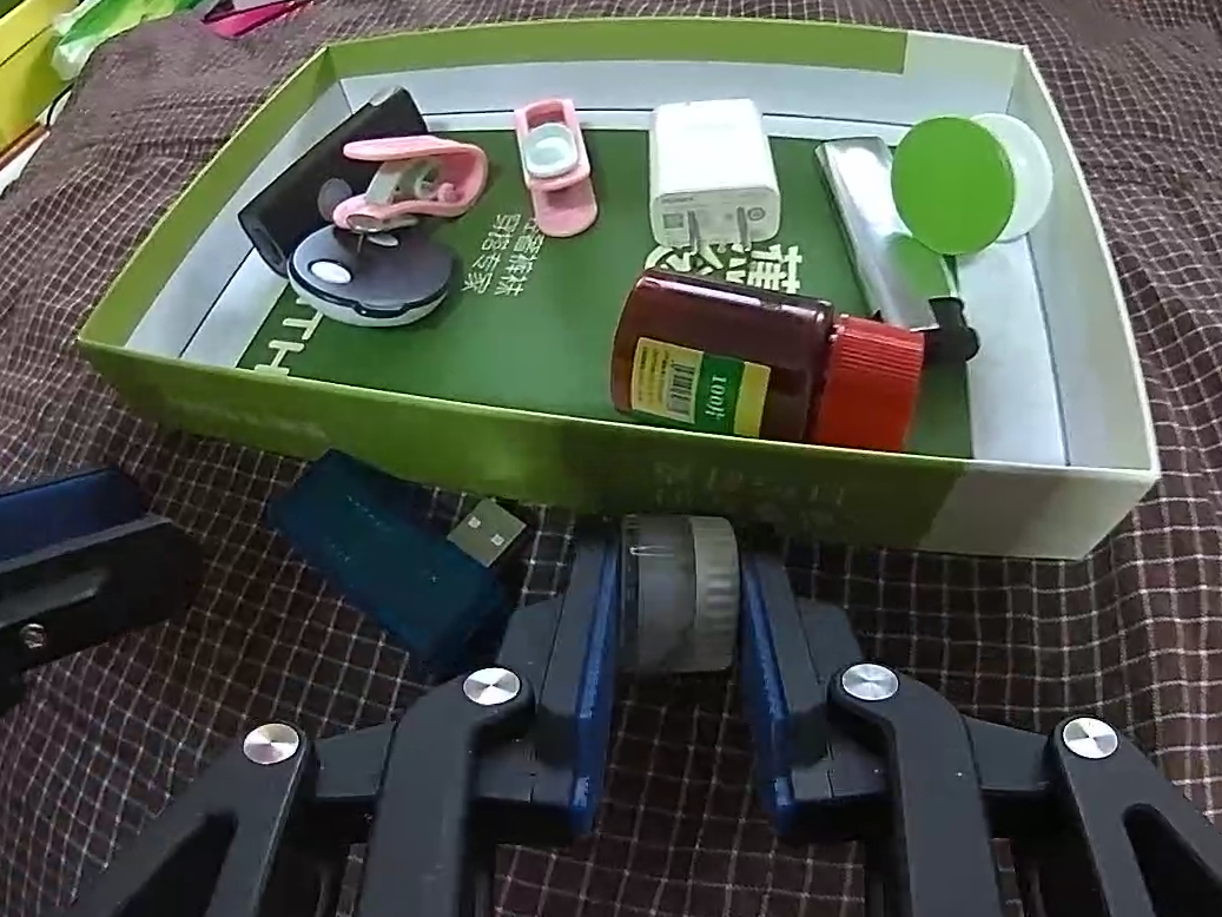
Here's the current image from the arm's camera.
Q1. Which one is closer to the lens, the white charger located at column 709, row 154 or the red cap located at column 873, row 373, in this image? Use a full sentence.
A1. Depth-wise, of the white charger located at column 709, row 154 and the red cap located at column 873, row 373, the nearer is the red cap.

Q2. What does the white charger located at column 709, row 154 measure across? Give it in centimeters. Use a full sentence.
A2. The white charger located at column 709, row 154 is roughly 3.1 centimeters across.

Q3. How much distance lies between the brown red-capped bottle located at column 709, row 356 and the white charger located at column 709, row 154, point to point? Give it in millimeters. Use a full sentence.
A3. In the real scene, the brown red-capped bottle located at column 709, row 356 and the white charger located at column 709, row 154 are separated by 73 millimeters, point to point.

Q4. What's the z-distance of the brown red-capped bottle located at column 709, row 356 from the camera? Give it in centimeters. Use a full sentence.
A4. The camera is separated from the brown red-capped bottle located at column 709, row 356 by 12.8 centimeters.

